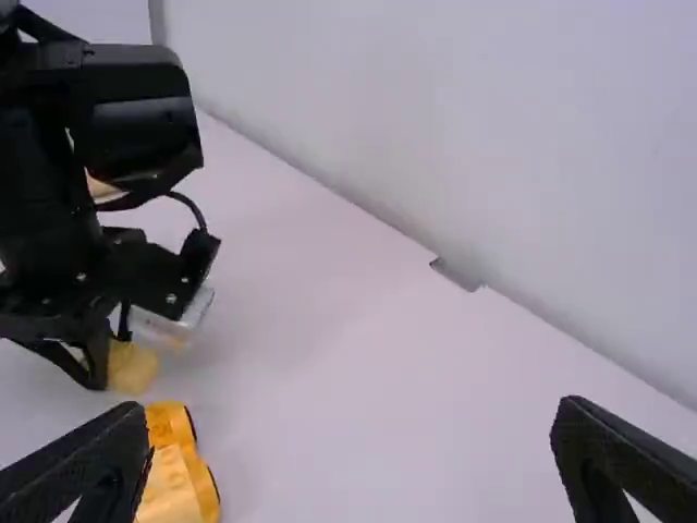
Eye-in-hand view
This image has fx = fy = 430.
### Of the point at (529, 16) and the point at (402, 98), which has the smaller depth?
The point at (529, 16).

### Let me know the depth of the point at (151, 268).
Around 27.1 centimetres.

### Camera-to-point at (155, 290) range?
Around 25.9 centimetres.

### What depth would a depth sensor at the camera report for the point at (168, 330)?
Around 26.5 centimetres.

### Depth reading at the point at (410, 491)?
Around 30.0 centimetres.

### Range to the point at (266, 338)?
Around 39.0 centimetres.

